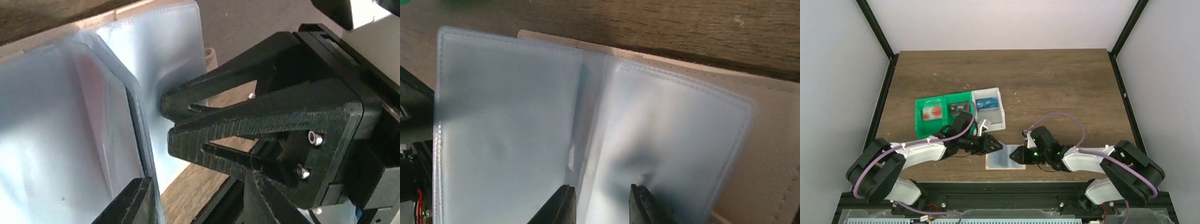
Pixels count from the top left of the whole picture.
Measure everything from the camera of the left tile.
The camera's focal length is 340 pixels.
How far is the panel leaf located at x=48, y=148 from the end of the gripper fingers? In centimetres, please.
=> around 6.6 cm
